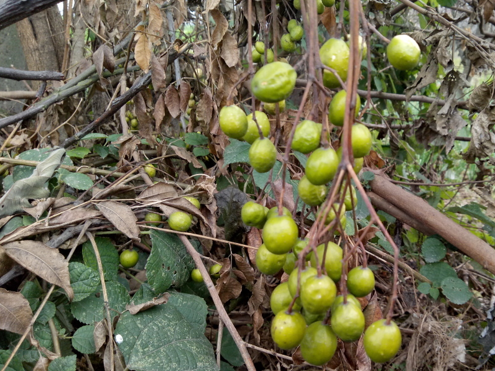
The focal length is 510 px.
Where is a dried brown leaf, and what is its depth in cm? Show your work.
Pixel: (42, 262)
Opposite edges: (11, 242), (73, 290)
Apparent span = √((73 - 11)² + (290 - 242)²) = 78 px
True span ≈ 4.1 cm
Distance = focal length · true span / apparent span = 510 · 4.1 / 78 = 26.8 cm
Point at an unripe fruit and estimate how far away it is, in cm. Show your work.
Pixel: (318, 343)
Opposite edges: (316, 365), (320, 321)
Apparent span = √((320 - 316)² + (365 - 321)²) = 44 px
True span ≈ 1.5 cm
Distance = focal length · true span / apparent span = 510 · 1.5 / 44 = 17.4 cm
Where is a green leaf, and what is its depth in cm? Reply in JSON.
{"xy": [166, 351], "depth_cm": 26.4}
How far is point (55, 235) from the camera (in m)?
0.299
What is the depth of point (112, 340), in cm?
26.2
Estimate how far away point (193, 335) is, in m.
0.279
